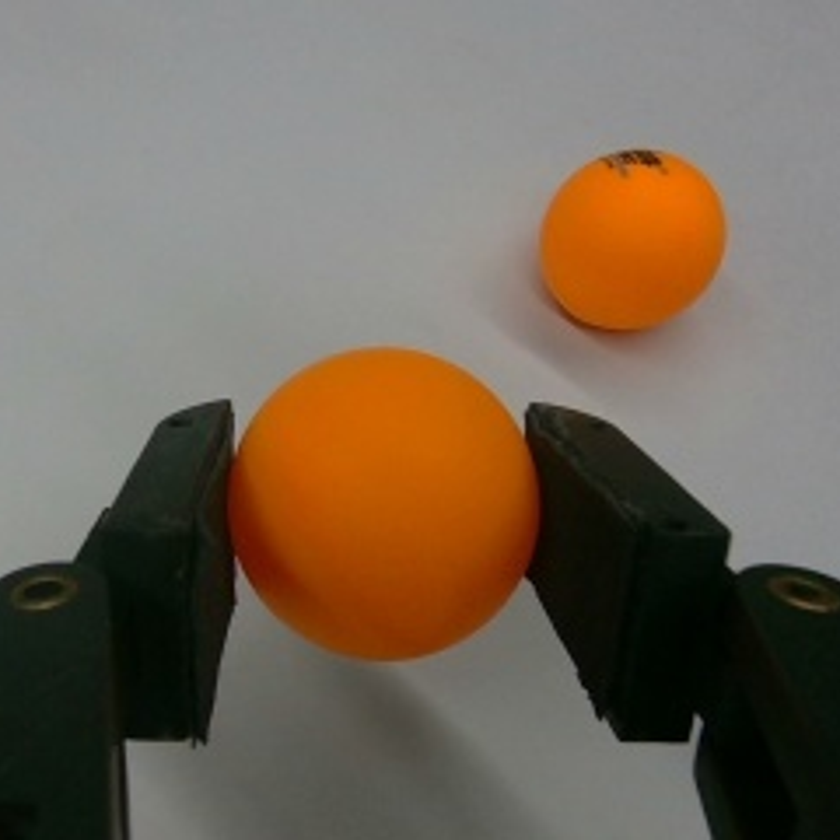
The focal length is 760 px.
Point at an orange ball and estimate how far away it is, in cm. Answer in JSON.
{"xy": [383, 502], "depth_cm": 7.2}
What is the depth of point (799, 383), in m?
0.181
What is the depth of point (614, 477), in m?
0.076
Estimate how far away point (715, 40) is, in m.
0.246
